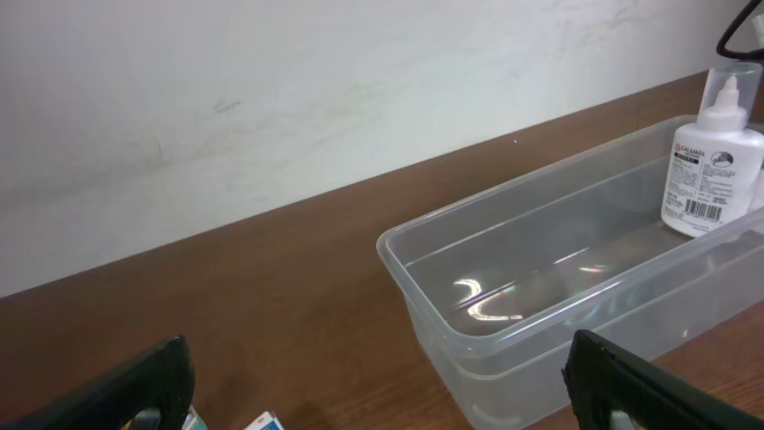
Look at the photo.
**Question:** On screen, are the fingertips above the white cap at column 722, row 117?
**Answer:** no

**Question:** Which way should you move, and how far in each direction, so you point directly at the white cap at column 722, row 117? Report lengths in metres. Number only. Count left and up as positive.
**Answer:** -0.266, 0.009

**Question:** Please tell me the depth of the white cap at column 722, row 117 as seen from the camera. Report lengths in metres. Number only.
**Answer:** 0.301

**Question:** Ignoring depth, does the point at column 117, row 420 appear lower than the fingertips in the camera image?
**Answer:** yes

